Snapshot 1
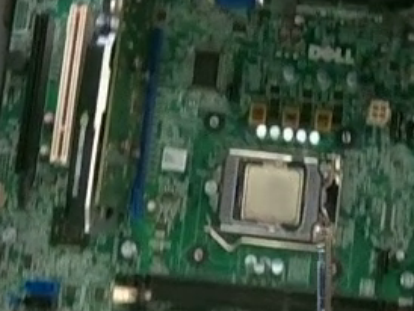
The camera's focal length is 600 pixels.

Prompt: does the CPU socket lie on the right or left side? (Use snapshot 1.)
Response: right

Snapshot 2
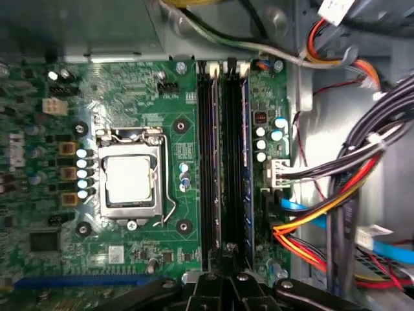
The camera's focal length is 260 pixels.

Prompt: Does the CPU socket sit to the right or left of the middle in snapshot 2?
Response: left

